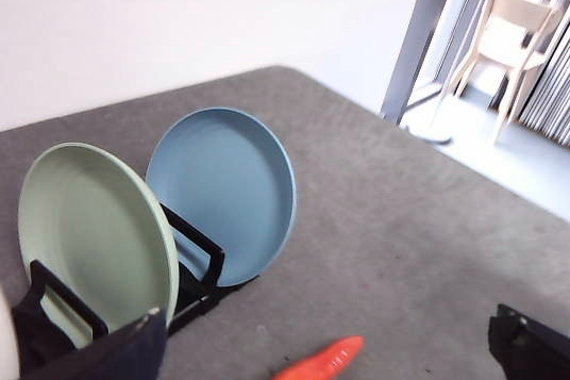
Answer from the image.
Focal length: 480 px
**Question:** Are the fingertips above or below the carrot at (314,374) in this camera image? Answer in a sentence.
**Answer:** In the camera image, the fingertips are above the carrot at (314,374).

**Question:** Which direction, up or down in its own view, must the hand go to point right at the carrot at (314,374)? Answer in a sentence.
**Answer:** To point right at the carrot at (314,374), the image-frame shift for the gripper is down.

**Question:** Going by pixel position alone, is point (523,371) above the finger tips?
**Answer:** No.

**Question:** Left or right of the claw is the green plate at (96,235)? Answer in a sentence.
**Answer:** In this image, the green plate at (96,235) sits on the gripper's left.

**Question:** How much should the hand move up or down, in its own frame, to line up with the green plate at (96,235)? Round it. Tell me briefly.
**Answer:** Move the gripper 10 cm down.

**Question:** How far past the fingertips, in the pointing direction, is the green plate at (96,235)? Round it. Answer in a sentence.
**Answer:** In the gripper's forward direction, the gap from the tips to the green plate at (96,235) measures 32 cm.

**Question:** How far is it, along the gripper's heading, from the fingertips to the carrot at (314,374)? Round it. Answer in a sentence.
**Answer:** Measured along the approach axis, the fingertips are short of the carrot at (314,374) by 29 cm.

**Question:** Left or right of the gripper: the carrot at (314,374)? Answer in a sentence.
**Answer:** Relative to the gripper, the carrot at (314,374) is on the left.

